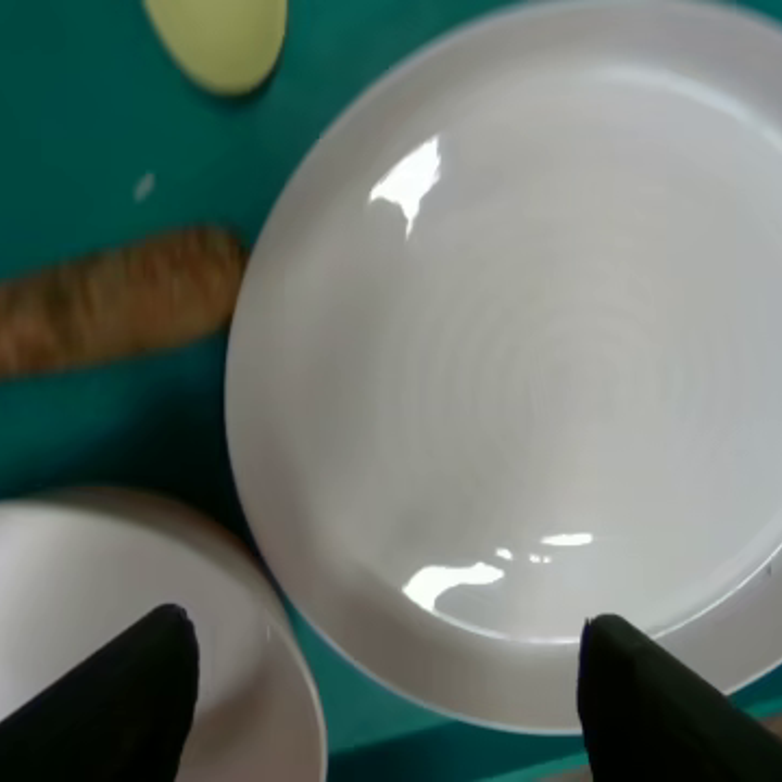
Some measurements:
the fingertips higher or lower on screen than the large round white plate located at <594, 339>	lower
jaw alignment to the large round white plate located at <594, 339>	right 5.5 centimeters, up 0.1 centimeters
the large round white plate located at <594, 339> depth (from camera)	19.0 centimeters
